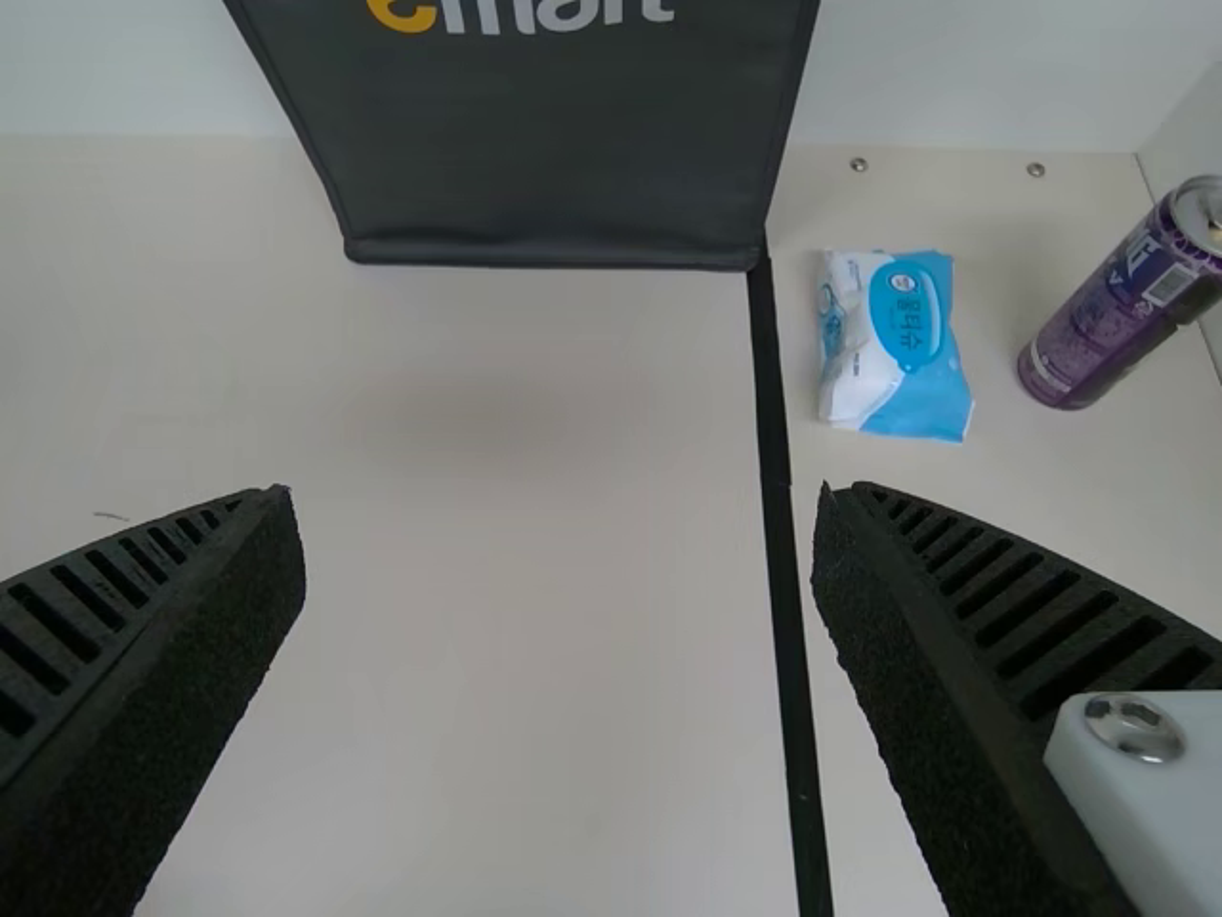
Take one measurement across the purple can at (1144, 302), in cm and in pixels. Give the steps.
Actual span ≈ 5.3 cm
Edges: (1102, 264), (1175, 331)
Apparent span = sqrt((1175 - 1102)^2 + (331 - 264)^2) = 99 px
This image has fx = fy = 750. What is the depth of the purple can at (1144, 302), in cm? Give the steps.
Depth = focal length * actual span / apparent span = 750 * 5.3 / 99 = 40.2 cm
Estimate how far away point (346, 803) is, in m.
0.392
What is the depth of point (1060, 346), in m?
0.461
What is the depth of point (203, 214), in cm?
56.0
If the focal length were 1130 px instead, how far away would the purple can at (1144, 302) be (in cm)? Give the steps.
Depth = focal length * actual span / apparent span = 1130 * 5.3 / 99 = 60.5 cm
